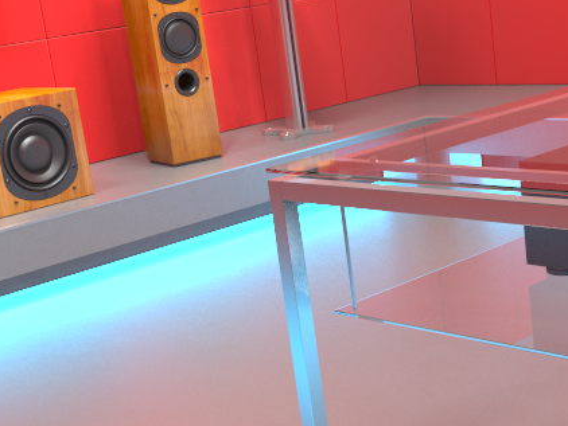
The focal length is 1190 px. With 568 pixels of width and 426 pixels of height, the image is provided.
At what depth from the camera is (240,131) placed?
5169mm

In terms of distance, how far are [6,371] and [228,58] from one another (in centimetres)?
237

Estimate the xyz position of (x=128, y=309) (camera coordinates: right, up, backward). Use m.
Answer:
(-0.46, -0.29, -3.55)

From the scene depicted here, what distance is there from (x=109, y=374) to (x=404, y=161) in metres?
1.72

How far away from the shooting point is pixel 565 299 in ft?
4.96

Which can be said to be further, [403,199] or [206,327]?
[206,327]

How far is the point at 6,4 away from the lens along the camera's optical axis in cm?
451

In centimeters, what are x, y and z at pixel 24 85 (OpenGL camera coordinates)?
(-97, 47, -458)

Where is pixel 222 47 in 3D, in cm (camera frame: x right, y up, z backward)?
(-26, 70, -517)

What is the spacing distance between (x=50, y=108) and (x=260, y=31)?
1.55 m

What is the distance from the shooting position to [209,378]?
9.36 feet

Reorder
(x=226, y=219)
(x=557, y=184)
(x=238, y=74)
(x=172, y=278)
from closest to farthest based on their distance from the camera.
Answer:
(x=557, y=184), (x=172, y=278), (x=226, y=219), (x=238, y=74)

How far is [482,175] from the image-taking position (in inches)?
51.1

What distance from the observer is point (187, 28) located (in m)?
4.39

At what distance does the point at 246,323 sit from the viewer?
325cm

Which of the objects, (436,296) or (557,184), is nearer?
(557,184)

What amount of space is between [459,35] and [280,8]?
4.21 ft

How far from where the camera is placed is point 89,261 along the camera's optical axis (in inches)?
163

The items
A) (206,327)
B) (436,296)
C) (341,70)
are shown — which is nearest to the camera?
(436,296)

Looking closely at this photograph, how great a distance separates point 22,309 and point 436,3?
2.87 metres

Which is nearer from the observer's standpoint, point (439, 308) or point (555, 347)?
point (555, 347)

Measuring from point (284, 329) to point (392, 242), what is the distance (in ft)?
2.88

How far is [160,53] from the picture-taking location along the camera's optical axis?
435 centimetres
